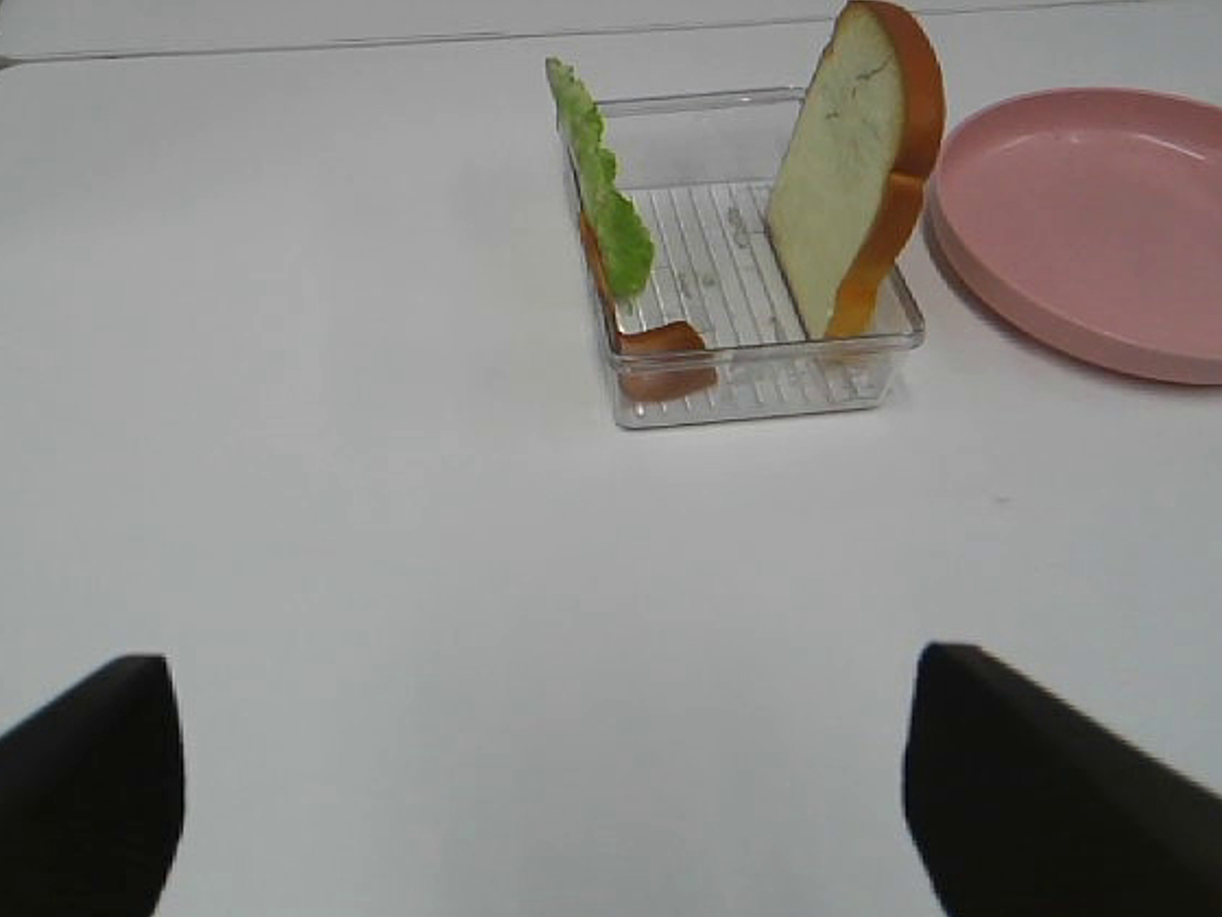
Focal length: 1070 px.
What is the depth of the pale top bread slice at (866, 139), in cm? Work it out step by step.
Physical span ≈ 13.7 cm
Edges: (805, 323), (908, 14)
Span in the image = √((908 - 805)² + (323 - 14)²) = 326 px
Depth = focal length · physical span / span in the image = 1070 · 13.7 / 326 = 45.0 cm
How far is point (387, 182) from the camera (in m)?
0.596
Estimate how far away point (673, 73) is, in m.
0.666
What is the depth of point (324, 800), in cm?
36.7
